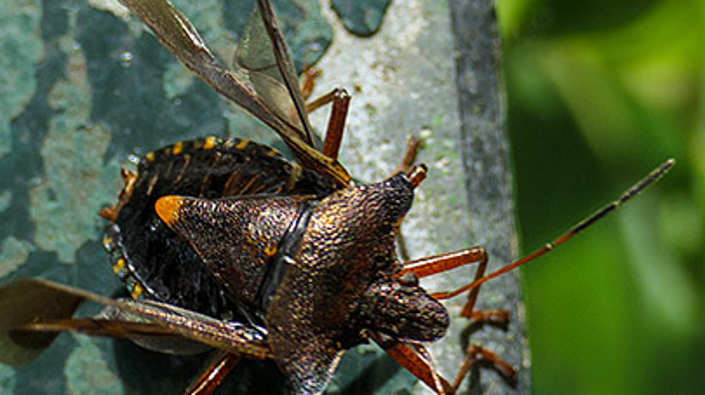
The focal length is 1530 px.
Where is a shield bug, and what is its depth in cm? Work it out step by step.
Location: (258, 244)
Opposite edges: (101, 213), (503, 312)
Apparent size = √((503 - 101)² + (312 - 213)²) = 414 px
True size ≈ 1.5 cm
Distance from the camera = focal length · true size / apparent size = 1530 · 1.5 / 414 = 5.5 cm
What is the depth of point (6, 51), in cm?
5.7
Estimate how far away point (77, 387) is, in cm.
5.6
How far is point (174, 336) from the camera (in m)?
0.055
